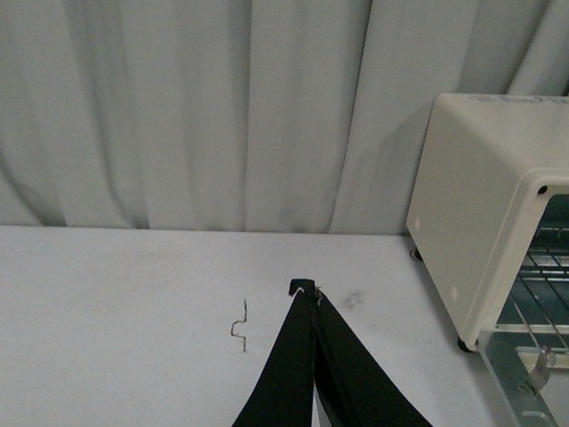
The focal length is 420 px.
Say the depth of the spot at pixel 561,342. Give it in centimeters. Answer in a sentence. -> I'd say 38.2 cm.
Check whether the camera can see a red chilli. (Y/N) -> N
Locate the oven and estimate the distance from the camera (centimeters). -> 495,220, 33.6 cm
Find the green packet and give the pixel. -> I don't see any green packet in this image.
